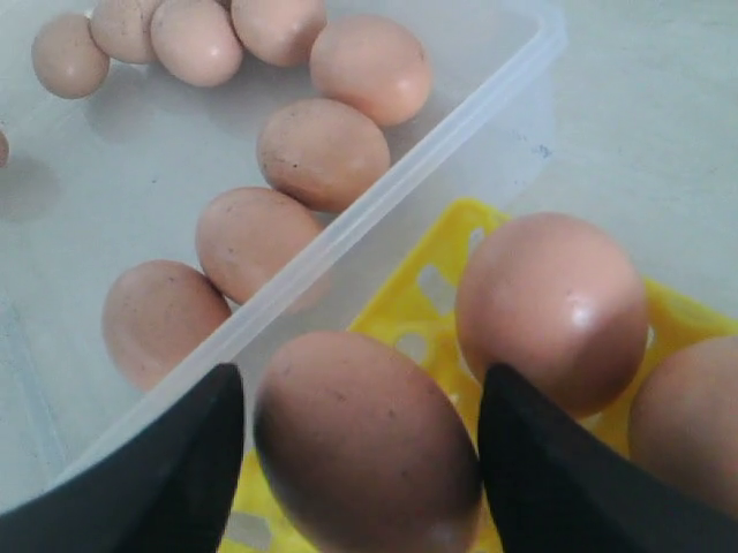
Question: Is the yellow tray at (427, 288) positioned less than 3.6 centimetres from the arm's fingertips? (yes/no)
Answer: No.

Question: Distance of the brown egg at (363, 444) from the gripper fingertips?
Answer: Around 0.9 inches.

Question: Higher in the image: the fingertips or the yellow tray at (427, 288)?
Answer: The yellow tray at (427, 288).

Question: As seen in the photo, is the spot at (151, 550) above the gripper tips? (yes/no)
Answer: No.

